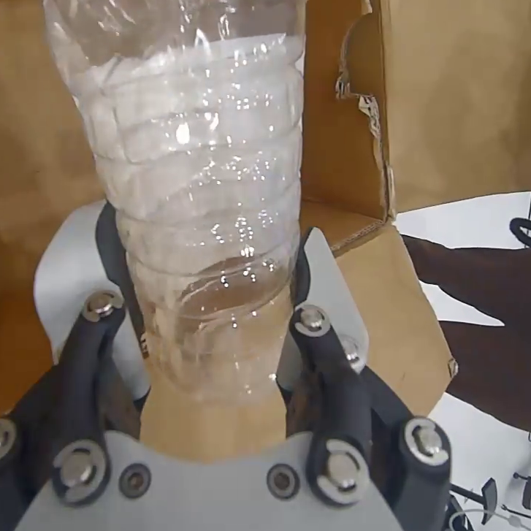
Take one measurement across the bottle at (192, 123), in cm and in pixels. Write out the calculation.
Actual size ~ 5.8 cm
Endpoints: (83, 118), (300, 128)
Apparent size = sqrt((300 - 83)**2 + (128 - 118)**2) = 217 px
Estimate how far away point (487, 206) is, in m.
1.847
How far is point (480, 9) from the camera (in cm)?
20.4
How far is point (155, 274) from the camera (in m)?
0.106
